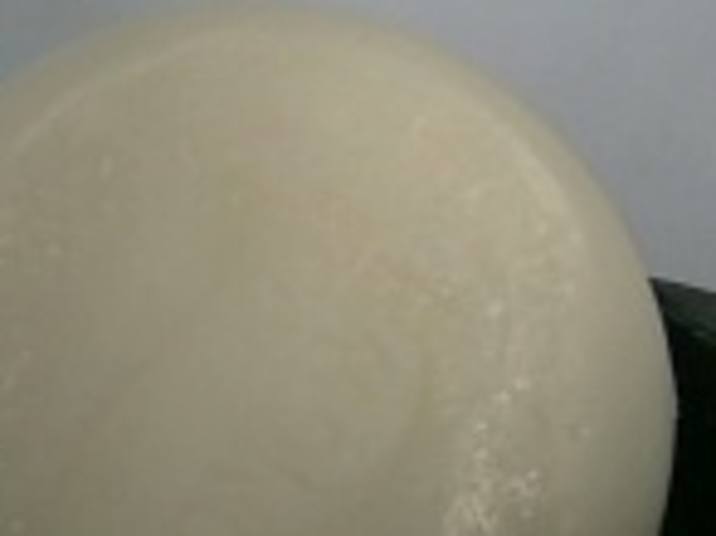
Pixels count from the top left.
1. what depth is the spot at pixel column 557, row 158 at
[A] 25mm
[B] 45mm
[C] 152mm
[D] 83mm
[D]
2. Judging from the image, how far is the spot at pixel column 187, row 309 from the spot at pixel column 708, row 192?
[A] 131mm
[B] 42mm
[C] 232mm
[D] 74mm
[D]
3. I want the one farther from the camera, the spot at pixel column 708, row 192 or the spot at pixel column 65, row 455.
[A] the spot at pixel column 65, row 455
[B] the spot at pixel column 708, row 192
[B]
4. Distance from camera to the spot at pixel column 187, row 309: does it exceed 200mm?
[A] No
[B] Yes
[A]
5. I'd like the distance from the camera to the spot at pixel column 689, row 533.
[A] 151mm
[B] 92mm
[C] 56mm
[B]
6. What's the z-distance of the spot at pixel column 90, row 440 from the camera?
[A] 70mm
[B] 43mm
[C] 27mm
[A]
